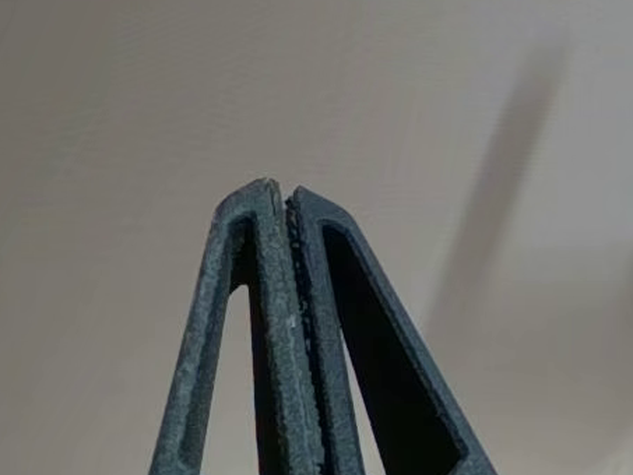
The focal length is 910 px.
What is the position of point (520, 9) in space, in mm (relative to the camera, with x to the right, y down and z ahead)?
(113, -129, 533)

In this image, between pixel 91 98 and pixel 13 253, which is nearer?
pixel 91 98

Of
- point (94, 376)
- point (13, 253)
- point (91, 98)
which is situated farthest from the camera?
point (94, 376)

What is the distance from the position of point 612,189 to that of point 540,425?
24.5cm

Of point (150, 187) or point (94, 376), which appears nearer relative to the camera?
point (150, 187)

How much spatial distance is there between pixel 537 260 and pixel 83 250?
315mm

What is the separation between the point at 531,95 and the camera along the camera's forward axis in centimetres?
57.0

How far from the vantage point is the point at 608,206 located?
0.64 meters

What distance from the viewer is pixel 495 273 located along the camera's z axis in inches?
26.10

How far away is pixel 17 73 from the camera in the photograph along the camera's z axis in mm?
518

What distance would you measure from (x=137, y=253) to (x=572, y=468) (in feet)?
1.48

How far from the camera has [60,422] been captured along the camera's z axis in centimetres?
71.7

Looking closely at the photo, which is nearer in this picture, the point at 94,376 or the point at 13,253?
the point at 13,253

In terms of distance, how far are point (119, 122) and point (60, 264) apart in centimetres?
12.4

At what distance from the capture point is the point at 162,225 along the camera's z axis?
60.2cm

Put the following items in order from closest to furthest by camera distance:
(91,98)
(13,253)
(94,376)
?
(91,98), (13,253), (94,376)

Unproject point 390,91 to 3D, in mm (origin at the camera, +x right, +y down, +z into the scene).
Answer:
(42, -87, 556)

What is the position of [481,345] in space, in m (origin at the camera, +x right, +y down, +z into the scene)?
(0.122, 0.082, 0.712)

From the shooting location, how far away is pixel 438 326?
2.267 ft

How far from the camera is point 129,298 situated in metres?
0.64

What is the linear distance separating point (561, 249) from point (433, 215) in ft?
0.32

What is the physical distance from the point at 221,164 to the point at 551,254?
244 millimetres

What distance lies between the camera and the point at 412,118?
57.0cm
